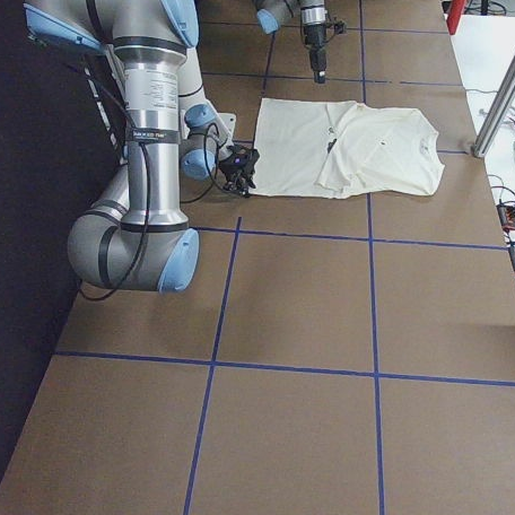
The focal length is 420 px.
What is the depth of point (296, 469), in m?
0.889
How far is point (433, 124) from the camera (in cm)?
153.4
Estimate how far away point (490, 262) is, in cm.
119.0
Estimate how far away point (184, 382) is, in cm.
99.6
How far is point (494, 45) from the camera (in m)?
2.052
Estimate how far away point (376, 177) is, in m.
1.365
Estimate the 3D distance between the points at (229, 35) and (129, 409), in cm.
162.5
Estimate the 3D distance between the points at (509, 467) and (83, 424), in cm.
94.0
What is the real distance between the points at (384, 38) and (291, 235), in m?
1.178
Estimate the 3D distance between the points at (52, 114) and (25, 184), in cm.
20.0
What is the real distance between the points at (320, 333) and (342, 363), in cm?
9.3
